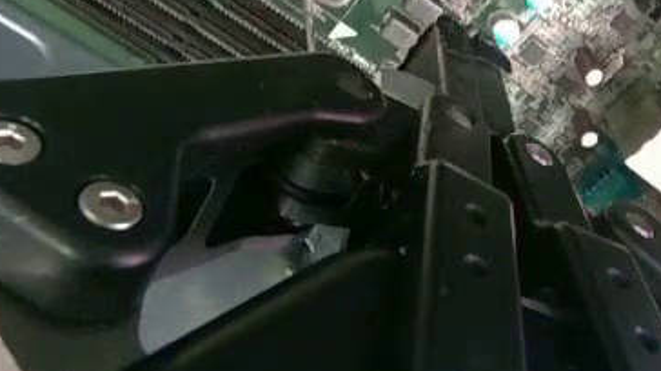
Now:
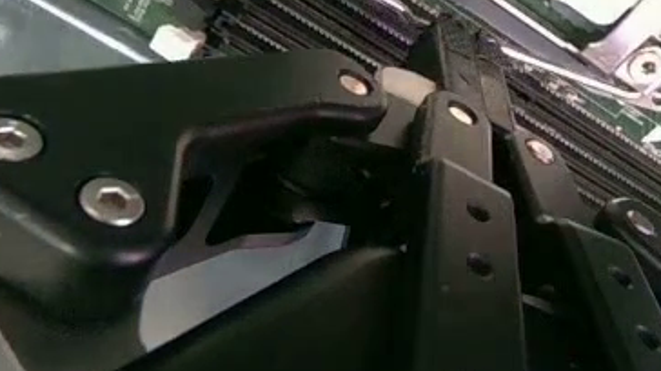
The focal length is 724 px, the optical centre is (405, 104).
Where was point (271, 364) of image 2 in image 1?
on the gripper
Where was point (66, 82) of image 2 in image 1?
on the gripper
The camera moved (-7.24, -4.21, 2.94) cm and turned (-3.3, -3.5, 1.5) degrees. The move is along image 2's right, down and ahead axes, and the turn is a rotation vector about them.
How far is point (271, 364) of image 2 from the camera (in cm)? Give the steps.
Match in image 1: it moves with the camera, so can't triangulate
Depth by eye ~ 6.6 cm
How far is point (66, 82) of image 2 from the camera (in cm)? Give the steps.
Match in image 1: it moves with the camera, so can't triangulate
Depth by eye ~ 8.2 cm
